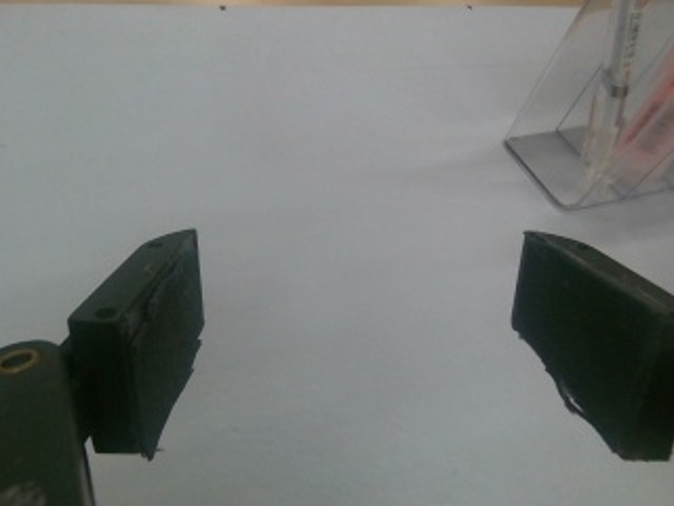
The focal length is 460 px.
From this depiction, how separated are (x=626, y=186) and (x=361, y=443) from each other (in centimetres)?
19.4

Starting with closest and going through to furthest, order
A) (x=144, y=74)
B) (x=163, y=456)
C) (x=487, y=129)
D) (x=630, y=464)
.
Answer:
(x=163, y=456) → (x=630, y=464) → (x=144, y=74) → (x=487, y=129)

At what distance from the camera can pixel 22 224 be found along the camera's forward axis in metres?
0.175

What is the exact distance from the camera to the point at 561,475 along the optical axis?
0.520 ft

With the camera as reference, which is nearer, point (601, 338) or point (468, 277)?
point (601, 338)

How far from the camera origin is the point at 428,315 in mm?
187

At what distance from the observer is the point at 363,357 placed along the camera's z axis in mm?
170

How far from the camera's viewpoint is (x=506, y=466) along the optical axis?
15.6cm

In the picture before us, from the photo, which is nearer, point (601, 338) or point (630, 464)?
point (601, 338)

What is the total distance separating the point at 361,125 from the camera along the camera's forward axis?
0.833 feet

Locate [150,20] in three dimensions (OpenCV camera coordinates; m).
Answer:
(-0.118, -0.147, 0.279)

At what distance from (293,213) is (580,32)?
0.156 metres

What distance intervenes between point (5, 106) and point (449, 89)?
0.820ft

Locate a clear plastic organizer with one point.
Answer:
[548, 159]

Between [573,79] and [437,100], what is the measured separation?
76 millimetres

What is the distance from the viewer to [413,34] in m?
0.331

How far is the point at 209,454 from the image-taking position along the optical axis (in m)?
0.140

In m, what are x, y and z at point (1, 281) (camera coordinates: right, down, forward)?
(-0.123, 0.010, 0.159)
